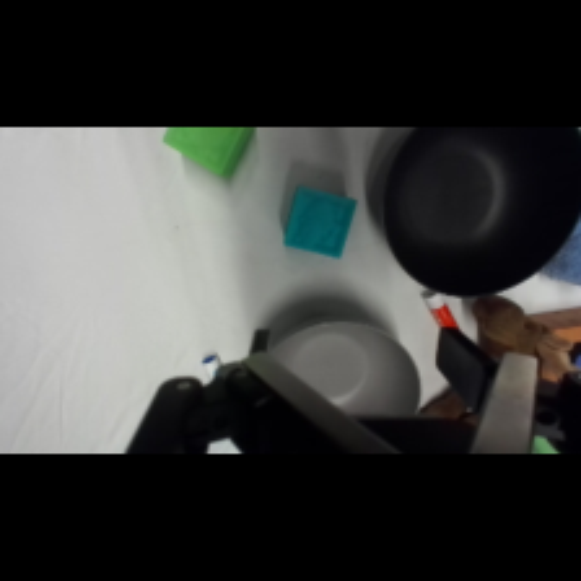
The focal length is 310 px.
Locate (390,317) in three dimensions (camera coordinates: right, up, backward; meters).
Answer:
(0.115, -0.027, -0.367)

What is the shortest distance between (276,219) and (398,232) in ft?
0.422

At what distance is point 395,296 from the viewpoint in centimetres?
36.0

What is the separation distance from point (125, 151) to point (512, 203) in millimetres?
397

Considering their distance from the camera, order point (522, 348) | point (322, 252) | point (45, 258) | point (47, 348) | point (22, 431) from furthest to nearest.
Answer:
point (22, 431)
point (47, 348)
point (45, 258)
point (522, 348)
point (322, 252)

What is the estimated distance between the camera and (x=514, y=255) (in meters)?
0.310

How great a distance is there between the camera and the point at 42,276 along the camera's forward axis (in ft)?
1.154

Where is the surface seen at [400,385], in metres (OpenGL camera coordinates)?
(0.122, -0.102, -0.351)

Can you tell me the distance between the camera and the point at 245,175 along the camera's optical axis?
324mm

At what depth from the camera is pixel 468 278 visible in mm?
314

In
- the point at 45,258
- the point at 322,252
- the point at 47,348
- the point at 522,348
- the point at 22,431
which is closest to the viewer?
the point at 322,252

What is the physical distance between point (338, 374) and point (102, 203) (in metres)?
0.326

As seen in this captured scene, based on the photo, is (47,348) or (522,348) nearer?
(522,348)

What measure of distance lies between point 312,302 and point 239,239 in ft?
0.352

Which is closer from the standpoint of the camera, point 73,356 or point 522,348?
point 522,348

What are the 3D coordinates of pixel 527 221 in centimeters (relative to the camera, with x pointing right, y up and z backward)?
(23.4, 7.2, -31.1)

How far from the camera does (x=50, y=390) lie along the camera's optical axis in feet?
1.282

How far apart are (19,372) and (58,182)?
0.780 feet

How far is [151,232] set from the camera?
1.113 feet

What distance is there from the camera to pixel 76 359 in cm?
38.0

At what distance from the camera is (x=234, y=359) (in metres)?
0.380

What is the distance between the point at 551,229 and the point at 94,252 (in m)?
0.462
